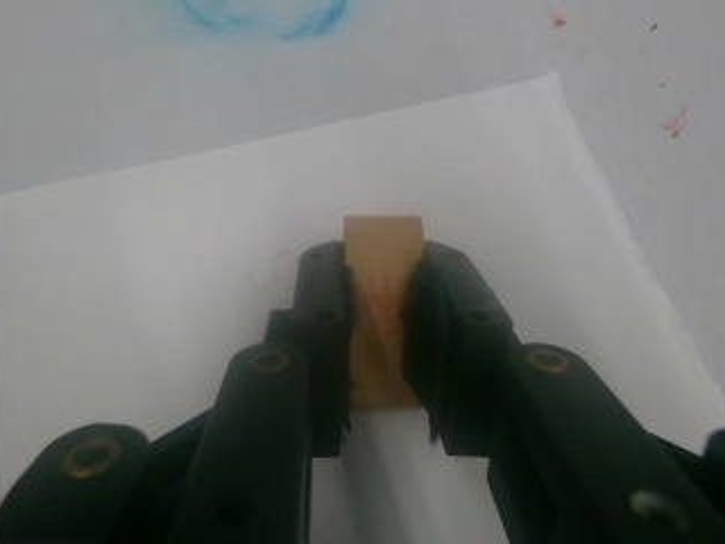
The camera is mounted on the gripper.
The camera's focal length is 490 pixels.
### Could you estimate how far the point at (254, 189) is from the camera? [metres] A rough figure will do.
0.12m

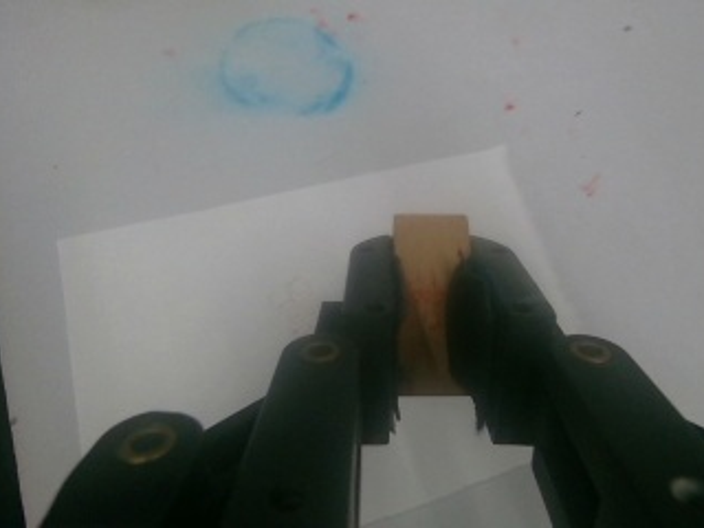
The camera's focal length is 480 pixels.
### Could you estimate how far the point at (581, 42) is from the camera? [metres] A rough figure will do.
0.20m

